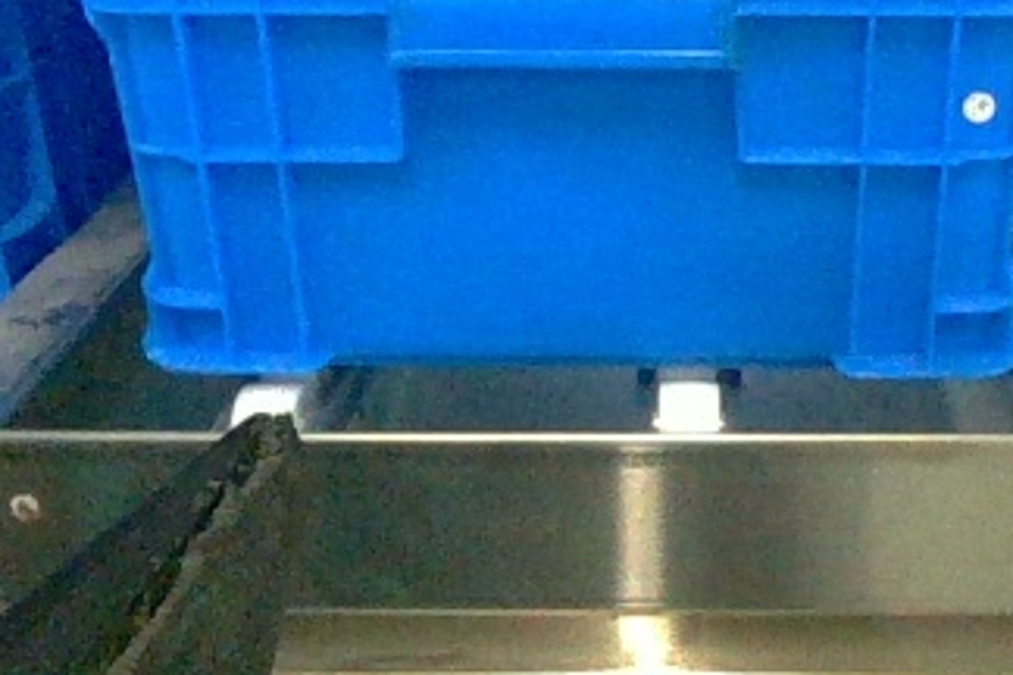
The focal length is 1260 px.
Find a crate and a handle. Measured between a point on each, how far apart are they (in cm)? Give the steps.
Crate: at (508, 73), depth ≈ 39.4 cm
Handle: at (461, 20), depth ≈ 37.4 cm
Difference across the image ≈ 1.8 cm
Depth difference = 39.4 - 37.4 = 2.0 cm
Straight-line distance = sqrt(difference across the image^2 + depth difference^2) = sqrt(1.8^2 + 2.0^2) = 2.7 cm
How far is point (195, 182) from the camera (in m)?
0.414
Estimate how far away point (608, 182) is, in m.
0.411
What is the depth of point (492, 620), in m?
0.399
